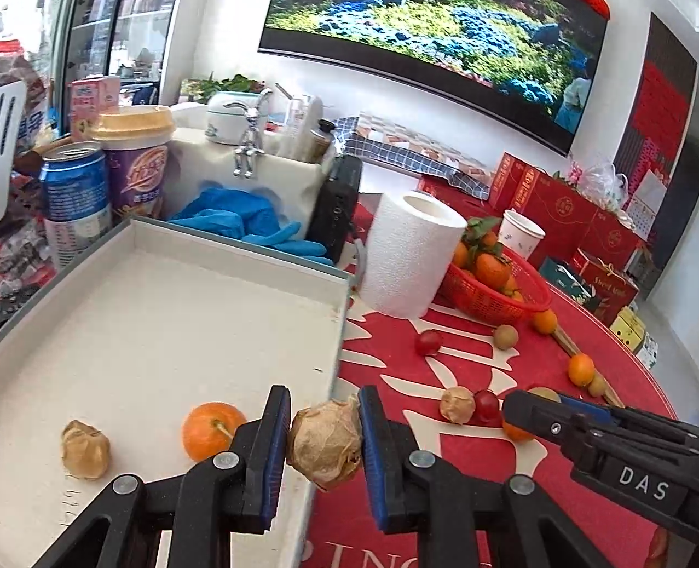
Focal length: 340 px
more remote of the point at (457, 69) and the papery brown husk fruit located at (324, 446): point at (457, 69)
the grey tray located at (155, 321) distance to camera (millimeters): 211
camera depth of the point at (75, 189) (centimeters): 18.1
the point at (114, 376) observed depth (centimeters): 16.5
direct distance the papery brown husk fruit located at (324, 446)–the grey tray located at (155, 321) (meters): 0.180
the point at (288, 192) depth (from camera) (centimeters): 29.9
